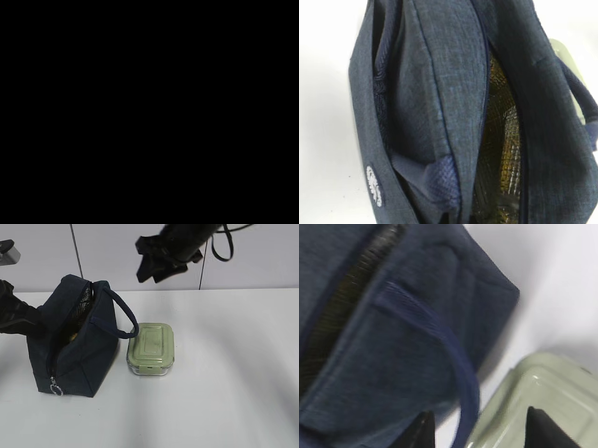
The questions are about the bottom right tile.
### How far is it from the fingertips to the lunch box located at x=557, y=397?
Approximately 161 mm.

